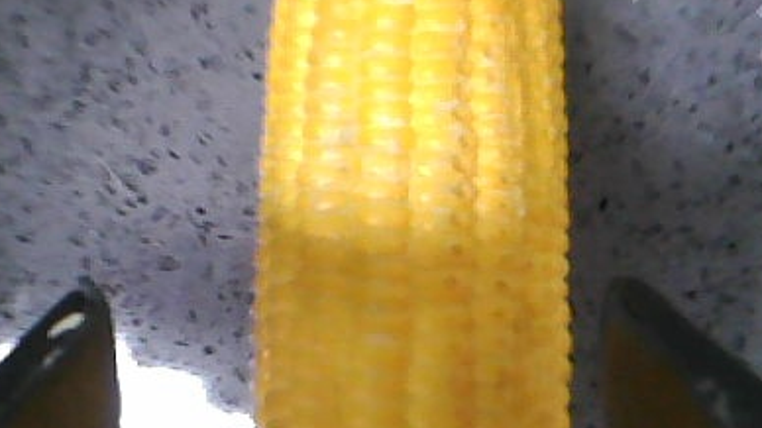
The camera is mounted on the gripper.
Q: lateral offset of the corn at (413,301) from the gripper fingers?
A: Right by 0.8 centimeters
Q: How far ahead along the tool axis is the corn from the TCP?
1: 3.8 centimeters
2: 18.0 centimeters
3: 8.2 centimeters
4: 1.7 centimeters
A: 4
